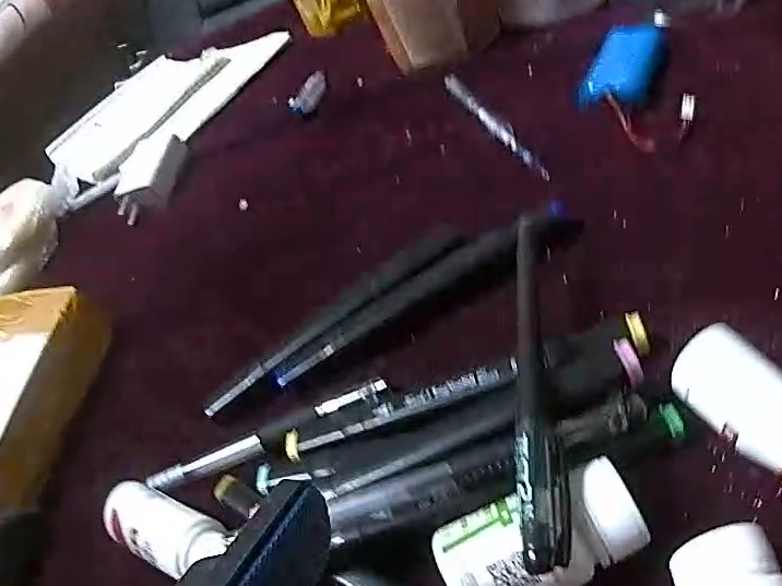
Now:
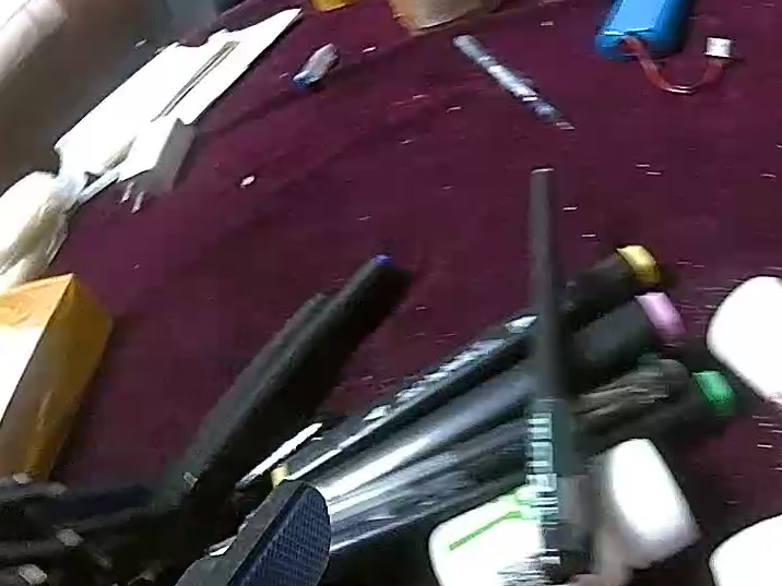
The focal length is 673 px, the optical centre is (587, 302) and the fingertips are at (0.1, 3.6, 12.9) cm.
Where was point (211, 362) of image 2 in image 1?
[210, 378]
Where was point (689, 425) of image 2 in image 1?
[648, 449]
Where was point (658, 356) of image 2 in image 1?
[624, 393]
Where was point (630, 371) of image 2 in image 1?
[601, 404]
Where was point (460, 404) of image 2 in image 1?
[452, 421]
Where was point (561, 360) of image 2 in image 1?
[540, 389]
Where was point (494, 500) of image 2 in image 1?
[484, 507]
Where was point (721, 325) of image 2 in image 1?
[679, 367]
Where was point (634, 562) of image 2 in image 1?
[599, 560]
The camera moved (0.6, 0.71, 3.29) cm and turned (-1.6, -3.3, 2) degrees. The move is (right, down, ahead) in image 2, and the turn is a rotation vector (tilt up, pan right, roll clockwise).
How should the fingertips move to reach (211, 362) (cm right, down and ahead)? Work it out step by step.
Same point in image 1: (210, 378)
Lens distortion: noticeable, but triangulation still works here
With the camera's turn undone = (210, 378) rotated by (1.6, 3.3, -2) degrees = (263, 369)
Parallax in x = 263 - 211 = 52 px
Pixels from centre = 263 - 587 = -324 px
Depth = (focal length · move right - pixels from centre · move ahead) / parallax = (673 · 0.6 - (-324) · 3.29) / 52 = (403.8 - (-1065.96)) / 52 = 1469.76 / 52 = 28.3 cm
Right of the camera ≈ -17.8 cm
Down from the camera ≈ 2.8 cm
Offset = (right, down, depth) - fingertips = (-17.8, 2.8, 28.3) - (0.1, 3.6, 12.9) = (-17.9, -0.8, 15.4) cm
Would closing now pinch that exact spot? no
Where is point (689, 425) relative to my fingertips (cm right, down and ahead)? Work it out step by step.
Same point in image 1: (648, 449)
Lens distortion: small
With the camera's turn undone = (648, 449) rotated by (1.6, 3.3, -2) degrees = (692, 428)
Parallax in x = 692 - 689 = 3 px, too small to triangulate
Depth by eye ≈ 18.4 cm
Right of the camera = (x - centre x) · depth / focal length = (689 - 587) · 18.4 / 673 = 2.8 cm
Down from the camera = (y - centre y) · depth / focal length = (425 - 302) · 18.4 / 673 = 3.4 cm
Offset = (right, down, depth) - fingertips = (2.8, 3.4, 18.4) - (0.1, 3.6, 12.9) = (2.7, -0.2, 5.5) cm
Would closing now pinch that exact spot? no
